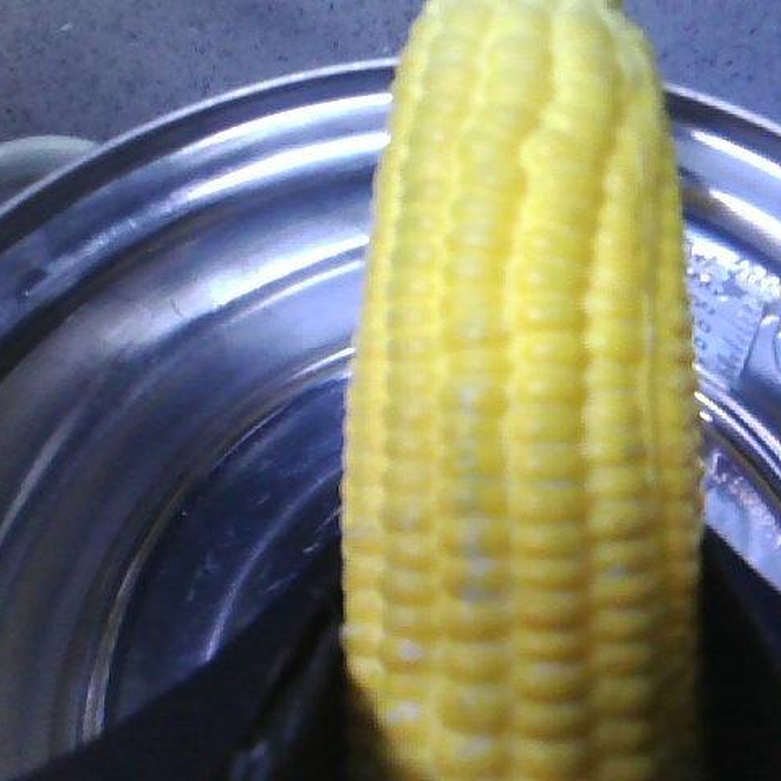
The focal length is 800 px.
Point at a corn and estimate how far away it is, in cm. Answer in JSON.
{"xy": [519, 545], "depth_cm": 7.6}
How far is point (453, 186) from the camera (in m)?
0.087
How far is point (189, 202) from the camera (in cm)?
16.9
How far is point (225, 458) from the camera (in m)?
0.188
